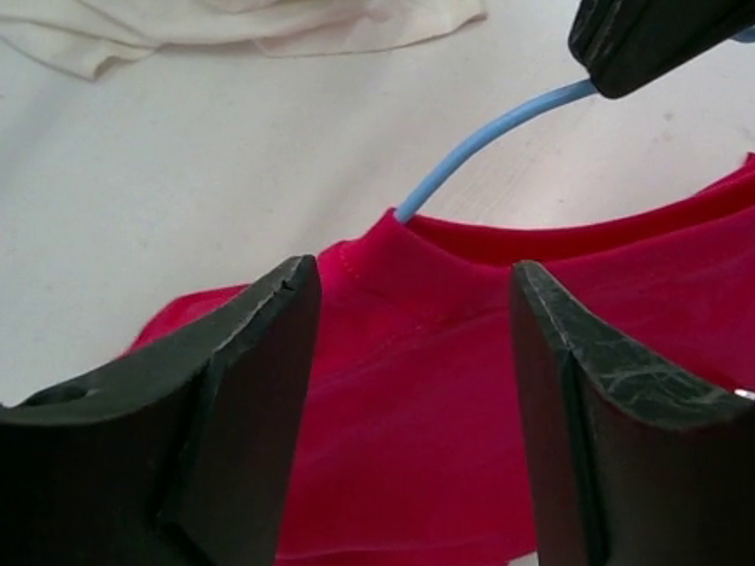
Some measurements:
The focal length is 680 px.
- how far left or right do the fingers have to go to be in line with the red cloth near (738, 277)
Answer in centimeters.
= 10.9 to the right
- What's the range from the camera to the red cloth in centimeters? Number only.
= 23.2
